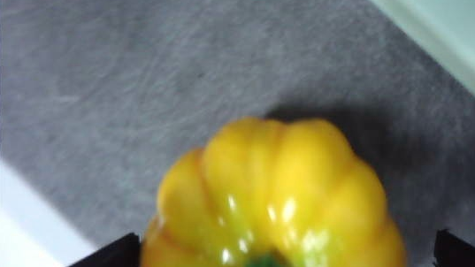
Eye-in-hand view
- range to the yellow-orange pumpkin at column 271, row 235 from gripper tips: 1.5 centimeters
